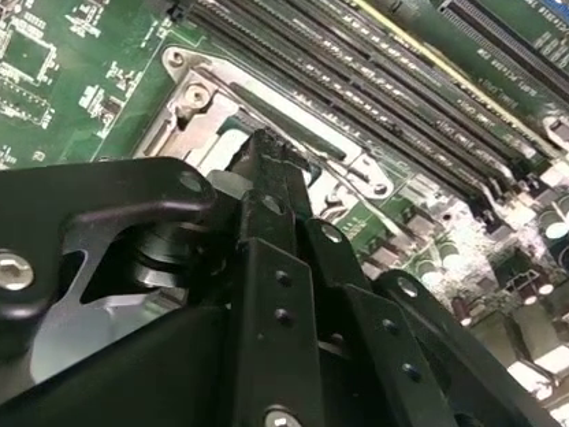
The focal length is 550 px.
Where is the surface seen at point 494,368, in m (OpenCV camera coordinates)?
(0.039, 0.029, 0.107)

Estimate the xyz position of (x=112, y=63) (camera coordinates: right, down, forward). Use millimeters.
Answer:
(-61, -53, 186)

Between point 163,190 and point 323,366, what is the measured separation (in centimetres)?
4.3

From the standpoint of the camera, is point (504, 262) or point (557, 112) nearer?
point (557, 112)

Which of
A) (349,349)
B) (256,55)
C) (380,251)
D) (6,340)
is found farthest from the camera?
(380,251)

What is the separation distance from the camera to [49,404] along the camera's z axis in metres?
0.06

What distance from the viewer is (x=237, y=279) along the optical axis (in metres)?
0.09

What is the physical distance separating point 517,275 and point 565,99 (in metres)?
0.08

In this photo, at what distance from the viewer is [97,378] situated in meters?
0.07

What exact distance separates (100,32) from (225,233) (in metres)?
0.11

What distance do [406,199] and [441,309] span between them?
0.11 meters

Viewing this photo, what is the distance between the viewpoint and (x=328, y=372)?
0.289ft

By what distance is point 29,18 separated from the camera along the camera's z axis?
175mm

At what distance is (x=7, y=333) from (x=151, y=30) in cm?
13.9

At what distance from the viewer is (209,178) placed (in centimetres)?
12.5

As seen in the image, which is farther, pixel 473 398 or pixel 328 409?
pixel 473 398

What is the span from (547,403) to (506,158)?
0.12 m

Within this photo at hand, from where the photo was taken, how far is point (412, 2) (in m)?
0.18

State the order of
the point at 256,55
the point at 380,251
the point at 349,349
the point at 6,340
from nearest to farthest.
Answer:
the point at 6,340
the point at 349,349
the point at 256,55
the point at 380,251

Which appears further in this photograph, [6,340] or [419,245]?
[419,245]

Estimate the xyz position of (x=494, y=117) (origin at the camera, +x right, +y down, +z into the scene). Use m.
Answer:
(0.074, -0.034, 0.198)

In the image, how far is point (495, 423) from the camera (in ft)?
0.32

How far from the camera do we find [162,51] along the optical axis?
18.2 centimetres
